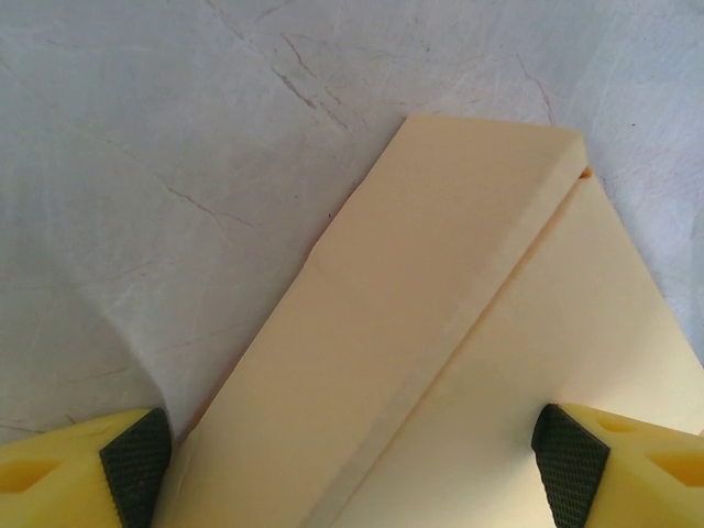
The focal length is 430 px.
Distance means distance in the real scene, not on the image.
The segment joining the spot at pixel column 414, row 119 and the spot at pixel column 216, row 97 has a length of 4 centimeters.
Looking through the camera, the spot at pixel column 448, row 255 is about 7 centimeters away.
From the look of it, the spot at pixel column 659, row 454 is 7 centimeters from the camera.
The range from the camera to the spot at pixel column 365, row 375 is 7 centimeters.
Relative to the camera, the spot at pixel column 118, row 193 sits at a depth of 7 centimeters.
